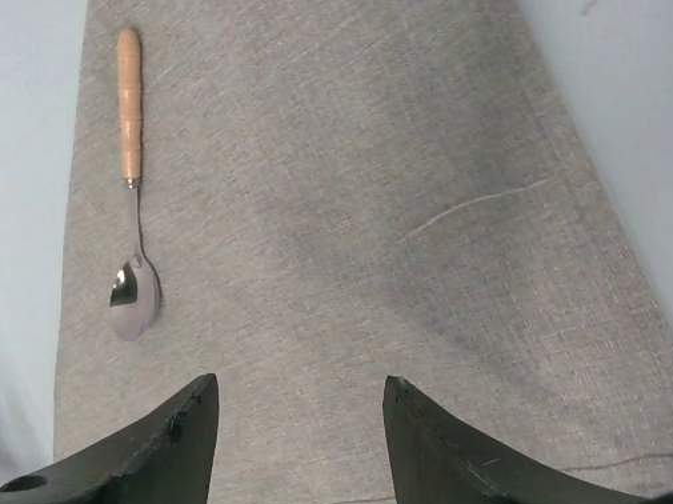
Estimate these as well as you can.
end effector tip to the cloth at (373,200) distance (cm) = 12
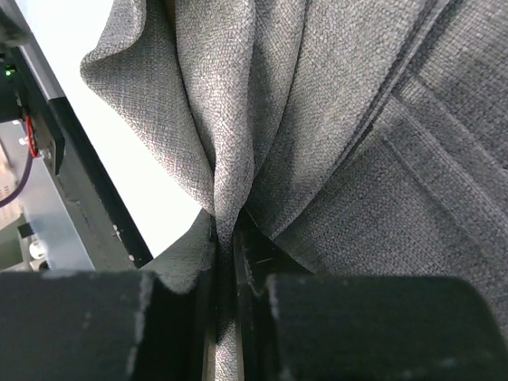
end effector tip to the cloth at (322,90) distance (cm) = 7
